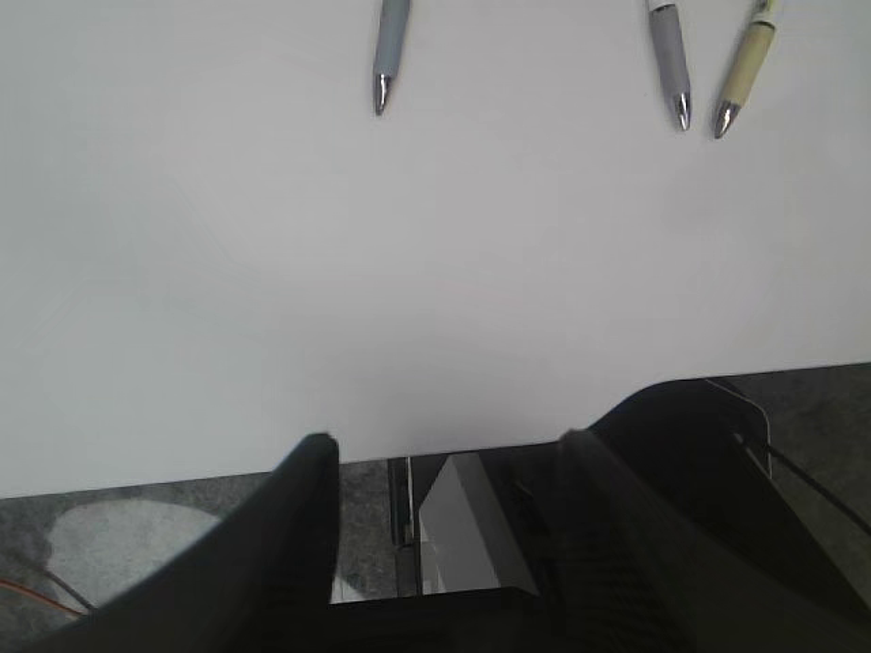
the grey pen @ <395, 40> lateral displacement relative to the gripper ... 2.2 cm left
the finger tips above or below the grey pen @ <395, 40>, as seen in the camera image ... below
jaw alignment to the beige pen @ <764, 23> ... 14.7 cm right, 8.2 cm up
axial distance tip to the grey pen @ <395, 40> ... 21.7 cm
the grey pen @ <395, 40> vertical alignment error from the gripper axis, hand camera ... 7.5 cm up
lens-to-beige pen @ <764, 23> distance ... 31.1 cm
